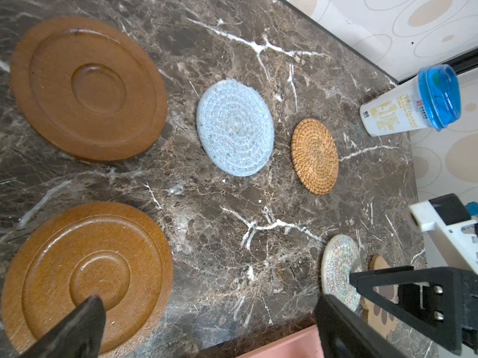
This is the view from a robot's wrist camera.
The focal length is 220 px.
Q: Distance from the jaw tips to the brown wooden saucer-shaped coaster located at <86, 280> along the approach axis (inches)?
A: ~1.9 inches.
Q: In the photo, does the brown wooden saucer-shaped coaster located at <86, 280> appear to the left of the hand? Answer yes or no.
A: Yes.
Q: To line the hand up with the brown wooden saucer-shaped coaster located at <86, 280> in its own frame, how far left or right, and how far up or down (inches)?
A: 3.5 inches to the left / 1.5 inches down.
